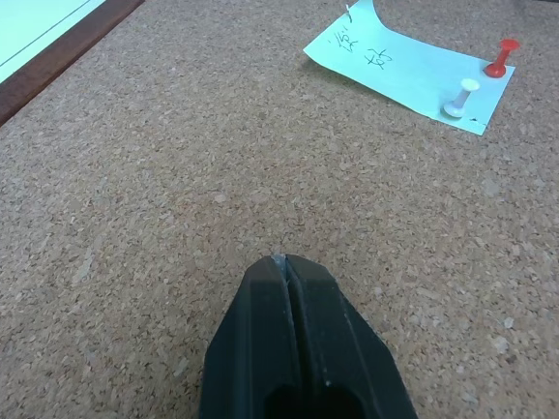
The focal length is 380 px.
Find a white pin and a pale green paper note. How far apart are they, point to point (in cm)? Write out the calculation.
White pin: pixel (455, 108), depth ≈ 14.2 cm
Pale green paper note: pixel (420, 74), depth ≈ 15.8 cm
Difference across the image ≈ 2.0 cm
Depth difference = 15.8 − 14.2 = 1.6 cm
Total distance = √(difference across the image² + depth difference²) = √(2.0² + 1.6²) = 2.6 cm
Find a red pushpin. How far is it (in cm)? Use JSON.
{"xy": [495, 70], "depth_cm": 15.5}
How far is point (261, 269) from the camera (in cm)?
9.1
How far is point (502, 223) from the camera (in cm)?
11.4
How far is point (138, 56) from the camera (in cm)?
17.3
